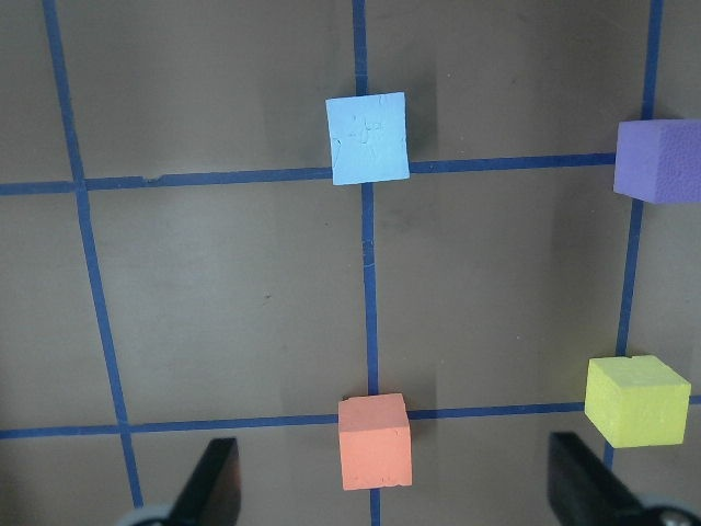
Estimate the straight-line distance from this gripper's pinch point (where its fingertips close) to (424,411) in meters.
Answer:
0.355

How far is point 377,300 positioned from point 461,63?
215 millimetres

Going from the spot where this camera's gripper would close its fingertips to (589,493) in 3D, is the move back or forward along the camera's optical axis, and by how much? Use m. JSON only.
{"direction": "back", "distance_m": 0.041}

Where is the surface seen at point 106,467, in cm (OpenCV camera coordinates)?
(-24.7, 20.5, 51.1)

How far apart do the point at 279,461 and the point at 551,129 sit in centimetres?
40.3

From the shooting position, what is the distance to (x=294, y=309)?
0.469 m

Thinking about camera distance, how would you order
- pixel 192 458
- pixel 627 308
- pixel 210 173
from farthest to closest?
pixel 192 458
pixel 627 308
pixel 210 173

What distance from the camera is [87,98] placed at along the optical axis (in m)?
0.417

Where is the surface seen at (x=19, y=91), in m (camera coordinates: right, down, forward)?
(-0.273, -0.140, 0.414)

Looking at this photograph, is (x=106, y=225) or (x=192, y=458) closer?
(x=106, y=225)

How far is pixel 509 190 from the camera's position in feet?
1.452

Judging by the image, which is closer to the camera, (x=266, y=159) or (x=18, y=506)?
(x=266, y=159)

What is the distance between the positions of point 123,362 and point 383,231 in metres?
0.274

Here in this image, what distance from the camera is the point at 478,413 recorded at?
0.501 meters

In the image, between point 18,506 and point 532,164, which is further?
point 18,506

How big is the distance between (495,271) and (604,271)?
0.099m

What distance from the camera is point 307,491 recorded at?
52.2 cm

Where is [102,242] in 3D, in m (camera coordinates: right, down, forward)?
(-0.221, -0.018, 0.449)

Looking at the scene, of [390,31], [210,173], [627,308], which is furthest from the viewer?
[627,308]

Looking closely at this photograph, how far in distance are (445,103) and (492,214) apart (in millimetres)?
104

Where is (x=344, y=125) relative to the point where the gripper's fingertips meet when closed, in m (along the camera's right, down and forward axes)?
(-0.018, -0.157, 0.210)

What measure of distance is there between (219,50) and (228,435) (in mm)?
354

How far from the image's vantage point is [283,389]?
491 mm

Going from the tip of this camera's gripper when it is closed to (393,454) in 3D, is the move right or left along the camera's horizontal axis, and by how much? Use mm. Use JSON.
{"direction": "right", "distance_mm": 24}

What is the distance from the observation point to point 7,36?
0.403 m

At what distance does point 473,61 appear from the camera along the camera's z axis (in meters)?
0.414

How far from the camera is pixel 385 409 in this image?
46.8cm
